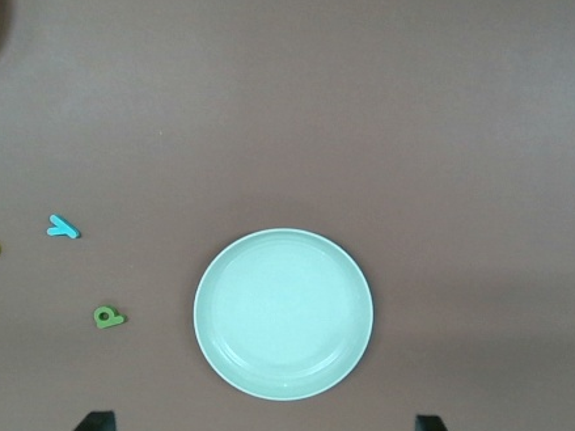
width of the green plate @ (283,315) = 200 millimetres
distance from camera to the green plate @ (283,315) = 583 millimetres
